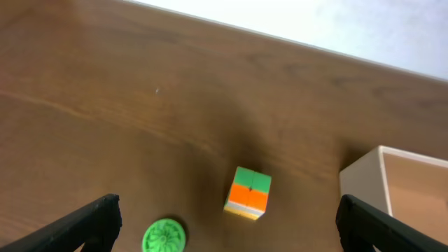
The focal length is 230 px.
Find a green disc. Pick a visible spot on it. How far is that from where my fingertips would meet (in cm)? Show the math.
Where the fingertips would meet: pixel (223, 206), depth ≈ 9.5 cm
Green disc: pixel (164, 238), depth ≈ 27.8 cm
Ahead = object depth - fingertip depth = 27.8 - 9.5 = 18.3 cm
Right of the fingertips ≈ -7.5 cm
Down from the fingertips ≈ 10.4 cm
Distance = √(ahead² + right² + down²) = √(18.3² + (-7.5)² + 10.4²) = 22.3 cm
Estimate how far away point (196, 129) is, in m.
0.395
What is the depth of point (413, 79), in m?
0.535
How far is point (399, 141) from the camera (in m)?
0.433
